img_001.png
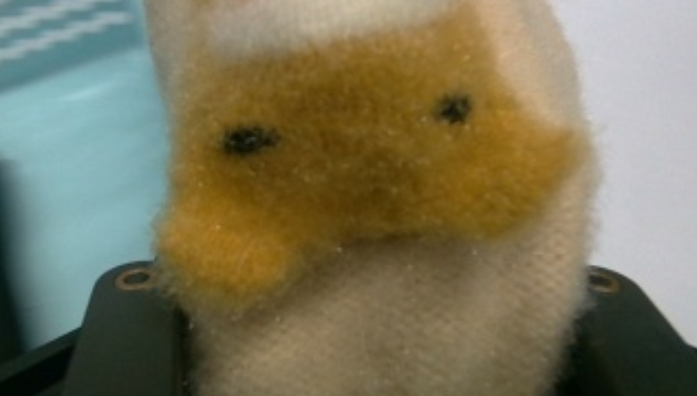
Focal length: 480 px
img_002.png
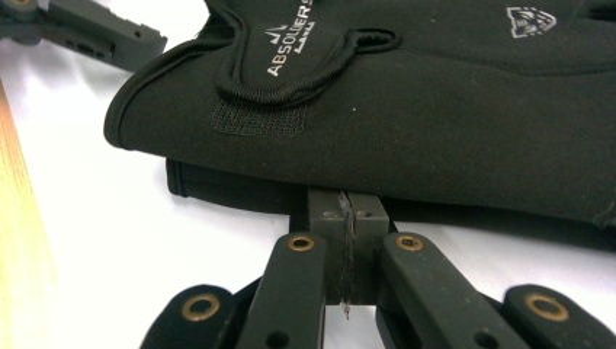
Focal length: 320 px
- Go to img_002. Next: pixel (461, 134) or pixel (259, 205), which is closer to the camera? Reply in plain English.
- It's pixel (461, 134).
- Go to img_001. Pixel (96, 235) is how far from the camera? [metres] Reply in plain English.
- 0.225 m, roughly.
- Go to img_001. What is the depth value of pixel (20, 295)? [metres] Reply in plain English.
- Roughly 0.204 m from the viewpoint.
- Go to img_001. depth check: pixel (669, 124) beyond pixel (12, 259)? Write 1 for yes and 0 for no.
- 1
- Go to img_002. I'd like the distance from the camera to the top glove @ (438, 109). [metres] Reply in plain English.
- It's roughly 0.085 m from the lens.
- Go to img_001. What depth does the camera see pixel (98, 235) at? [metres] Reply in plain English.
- Around 0.225 m.
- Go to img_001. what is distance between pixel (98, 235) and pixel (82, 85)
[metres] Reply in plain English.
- Roughly 0.090 m in a straight line.
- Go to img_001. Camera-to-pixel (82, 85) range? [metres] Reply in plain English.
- Close to 0.256 m.
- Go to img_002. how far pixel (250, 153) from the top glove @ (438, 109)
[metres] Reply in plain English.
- Estimated: 0.052 m.
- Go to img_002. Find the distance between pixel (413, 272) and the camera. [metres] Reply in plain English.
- Roughly 0.059 m.
